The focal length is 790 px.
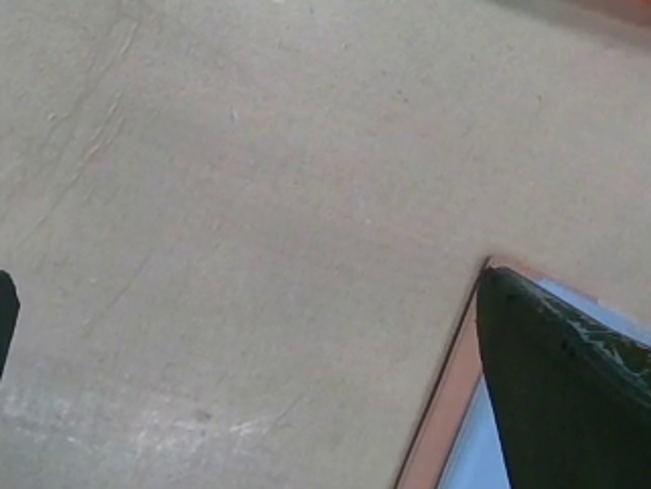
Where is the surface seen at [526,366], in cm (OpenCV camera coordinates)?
(3.0, 1.8, 12.3)

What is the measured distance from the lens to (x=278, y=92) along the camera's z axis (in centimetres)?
24.8

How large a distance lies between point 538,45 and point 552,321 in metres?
0.203

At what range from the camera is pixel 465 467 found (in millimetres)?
300

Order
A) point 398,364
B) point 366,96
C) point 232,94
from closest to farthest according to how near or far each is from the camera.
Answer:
1. point 232,94
2. point 366,96
3. point 398,364

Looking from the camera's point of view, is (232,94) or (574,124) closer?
(232,94)

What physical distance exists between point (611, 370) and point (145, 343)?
0.171 m

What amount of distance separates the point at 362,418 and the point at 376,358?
22 mm

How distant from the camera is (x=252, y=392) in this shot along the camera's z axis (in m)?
0.263

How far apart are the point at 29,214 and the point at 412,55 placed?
0.447 feet

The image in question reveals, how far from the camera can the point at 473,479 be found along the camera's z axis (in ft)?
0.992

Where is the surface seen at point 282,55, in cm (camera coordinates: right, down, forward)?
(-1.4, -6.0, 24.6)

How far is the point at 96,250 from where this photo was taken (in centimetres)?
23.1

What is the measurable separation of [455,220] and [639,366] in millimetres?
192

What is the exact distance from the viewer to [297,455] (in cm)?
27.6

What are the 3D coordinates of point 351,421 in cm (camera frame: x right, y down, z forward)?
(0.9, 6.1, 28.4)

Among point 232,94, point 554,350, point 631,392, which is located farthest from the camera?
point 232,94

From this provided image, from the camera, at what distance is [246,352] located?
0.260 m

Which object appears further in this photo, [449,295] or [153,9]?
[449,295]

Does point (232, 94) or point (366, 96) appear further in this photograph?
point (366, 96)

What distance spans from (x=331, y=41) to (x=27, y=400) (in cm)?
14.4

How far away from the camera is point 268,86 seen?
0.246 meters

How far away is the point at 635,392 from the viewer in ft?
0.298
